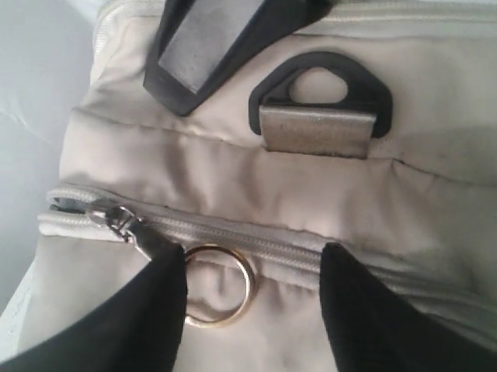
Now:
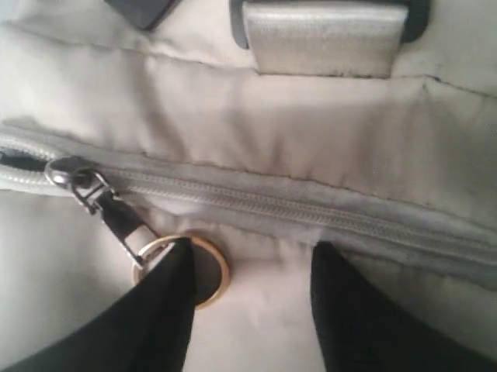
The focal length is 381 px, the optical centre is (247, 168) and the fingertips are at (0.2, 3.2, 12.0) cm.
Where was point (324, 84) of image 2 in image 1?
[317, 160]
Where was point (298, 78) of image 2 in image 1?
[297, 155]
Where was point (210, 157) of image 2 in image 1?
[222, 211]
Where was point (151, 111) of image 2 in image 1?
[180, 174]
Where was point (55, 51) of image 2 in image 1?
[110, 129]
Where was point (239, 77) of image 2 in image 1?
[251, 152]
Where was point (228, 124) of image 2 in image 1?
[240, 185]
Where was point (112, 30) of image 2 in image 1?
[155, 115]
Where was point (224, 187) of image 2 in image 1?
[232, 231]
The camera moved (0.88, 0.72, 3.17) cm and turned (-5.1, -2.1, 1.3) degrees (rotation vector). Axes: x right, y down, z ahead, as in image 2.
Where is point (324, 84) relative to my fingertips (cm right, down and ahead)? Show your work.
Match in image 1: (317, 160)
Lens distortion: small
Corrected for the turn = (317, 160) rotated by (5.1, 2.1, -1.3) degrees = (331, 124)
Parallax in y = 124 - 84 = 40 px
Pixels from centre = 124 - 168 = -44 px
Depth = (focal length · move down - pixels from centre · move ahead) / parallax = (381 · 0.72 - (-44) · 3.17) / 40 = (274.32 - (-139.48)) / 40 = 413.8 / 40 = 10.3 cm
Right of the camera = (x - centre x) · depth / focal length = (324 - 247) · 10.3 / 381 = 2.1 cm
Down from the camera = (y - centre y) · depth / focal length = (84 - 168) · 10.3 / 381 = -2.3 cm
Offset = (right, down, depth) - fingertips = (2.1, -2.3, 10.3) - (0.2, 3.2, 12.0) = (1.9, -5.5, -1.7) cm
Would the fingertips close on that exact spot? no
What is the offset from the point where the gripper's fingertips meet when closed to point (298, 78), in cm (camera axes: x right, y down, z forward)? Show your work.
Match in image 1: (297, 155)
Lens distortion: small
Corrected for the turn = (297, 155) rotated by (5.1, 2.1, -1.3) degrees = (311, 119)
Parallax in y = 119 - 78 = 41 px
Pixels from centre = 119 - 168 = -49 px
Depth = (focal length · move down - pixels from centre · move ahead) / parallax = (381 · 0.72 - (-49) · 3.17) / 41 = (274.32 - (-155.33)) / 41 = 429.65 / 41 = 10.5 cm
Right of the camera = (x - centre x) · depth / focal length = (298 - 247) · 10.5 / 381 = 1.4 cm
Down from the camera = (y - centre y) · depth / focal length = (78 - 168) · 10.5 / 381 = -2.5 cm
Offset = (right, down, depth) - fingertips = (1.4, -2.5, 10.5) - (0.2, 3.2, 12.0) = (1.2, -5.7, -1.5) cm
Would the fingertips close on that exact spot? no
